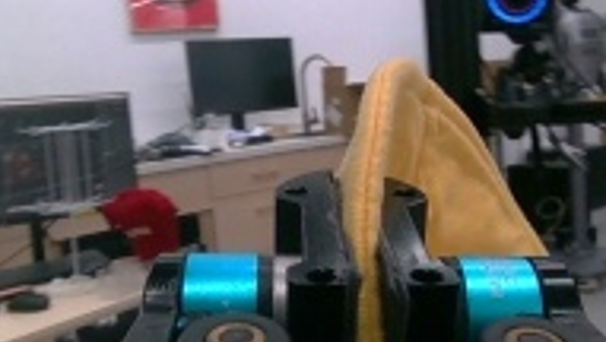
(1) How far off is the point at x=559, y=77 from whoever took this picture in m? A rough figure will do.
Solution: around 1.2 metres
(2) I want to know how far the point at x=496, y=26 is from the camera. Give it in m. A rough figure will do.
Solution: around 1.2 metres
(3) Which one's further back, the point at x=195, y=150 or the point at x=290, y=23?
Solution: the point at x=290, y=23
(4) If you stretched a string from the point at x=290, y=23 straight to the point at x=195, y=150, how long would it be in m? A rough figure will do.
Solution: around 1.2 metres
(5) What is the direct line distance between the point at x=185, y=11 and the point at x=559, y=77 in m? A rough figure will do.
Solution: around 2.5 metres
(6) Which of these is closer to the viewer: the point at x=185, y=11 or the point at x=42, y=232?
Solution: the point at x=42, y=232
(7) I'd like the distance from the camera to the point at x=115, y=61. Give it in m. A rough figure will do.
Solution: around 3.2 metres
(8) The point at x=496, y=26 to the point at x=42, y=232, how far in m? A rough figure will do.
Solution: around 1.3 metres
